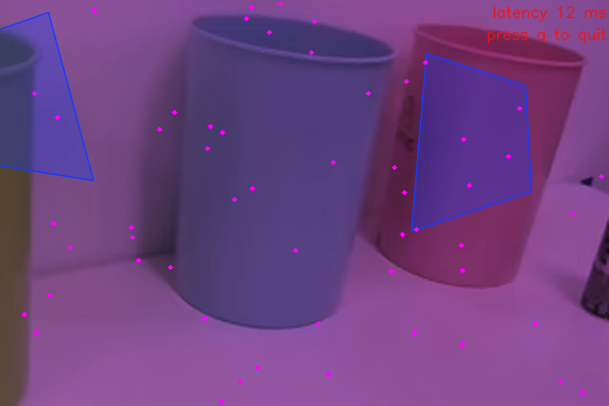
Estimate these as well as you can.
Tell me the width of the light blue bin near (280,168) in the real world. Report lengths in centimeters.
14.2 centimetres
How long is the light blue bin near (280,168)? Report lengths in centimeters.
25.4 centimetres
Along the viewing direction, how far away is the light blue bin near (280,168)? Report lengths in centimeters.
52.6 centimetres
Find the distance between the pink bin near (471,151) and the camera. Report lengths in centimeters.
65.1 centimetres
